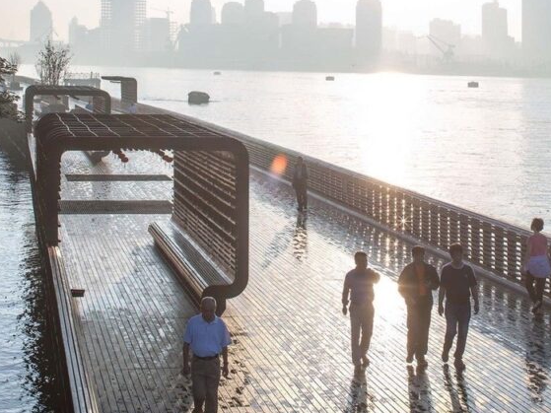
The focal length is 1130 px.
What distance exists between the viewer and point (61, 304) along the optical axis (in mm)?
15324

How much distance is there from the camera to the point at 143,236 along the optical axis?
27073 mm

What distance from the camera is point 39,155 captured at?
21.7 meters

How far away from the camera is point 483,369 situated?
15077 mm

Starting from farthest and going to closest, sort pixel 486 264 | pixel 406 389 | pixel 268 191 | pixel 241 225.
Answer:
pixel 268 191 > pixel 486 264 > pixel 241 225 > pixel 406 389

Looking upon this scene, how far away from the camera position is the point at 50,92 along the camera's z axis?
48701mm

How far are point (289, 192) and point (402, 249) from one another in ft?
40.9

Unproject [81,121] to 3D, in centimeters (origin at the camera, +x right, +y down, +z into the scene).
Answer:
(-367, -161, 2157)

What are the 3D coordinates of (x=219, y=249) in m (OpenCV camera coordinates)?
(-0.98, 0.75, 19.81)

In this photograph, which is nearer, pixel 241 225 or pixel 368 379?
pixel 368 379

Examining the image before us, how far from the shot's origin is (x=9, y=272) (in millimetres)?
26330

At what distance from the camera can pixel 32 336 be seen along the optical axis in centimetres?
2000

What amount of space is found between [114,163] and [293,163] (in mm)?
9013

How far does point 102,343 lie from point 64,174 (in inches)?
947

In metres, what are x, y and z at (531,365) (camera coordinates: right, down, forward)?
(3.49, 2.16, 15.28)

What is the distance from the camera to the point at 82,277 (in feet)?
71.6

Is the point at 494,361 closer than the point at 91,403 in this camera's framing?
No

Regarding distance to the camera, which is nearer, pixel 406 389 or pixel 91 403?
pixel 91 403

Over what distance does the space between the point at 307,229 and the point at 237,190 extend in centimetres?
1080

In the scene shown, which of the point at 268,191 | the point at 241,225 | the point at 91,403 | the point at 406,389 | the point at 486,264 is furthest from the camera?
the point at 268,191

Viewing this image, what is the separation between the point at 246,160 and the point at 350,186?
14640mm

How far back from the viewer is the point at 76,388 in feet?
37.2

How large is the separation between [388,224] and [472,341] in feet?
39.3
